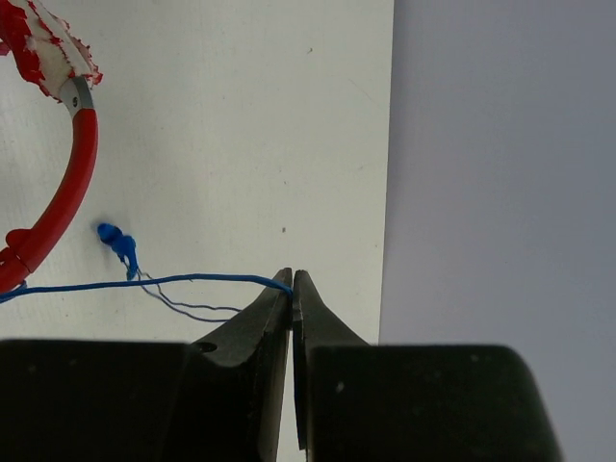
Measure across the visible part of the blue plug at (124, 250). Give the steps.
True size ≈ 4.9 cm
Edge pixels: (105, 222), (138, 270)
Size in the image = √((138 - 105)² + (270 - 222)²) = 58 px
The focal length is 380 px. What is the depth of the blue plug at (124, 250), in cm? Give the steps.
Depth = focal length × true size / size in the image = 380 × 4.9 / 58 = 32.1 cm
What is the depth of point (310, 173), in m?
0.46
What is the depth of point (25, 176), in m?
0.26
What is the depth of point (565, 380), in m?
0.47
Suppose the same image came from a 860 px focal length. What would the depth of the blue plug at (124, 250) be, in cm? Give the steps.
Depth = focal length × true size / size in the image = 860 × 4.9 / 58 = 72.7 cm
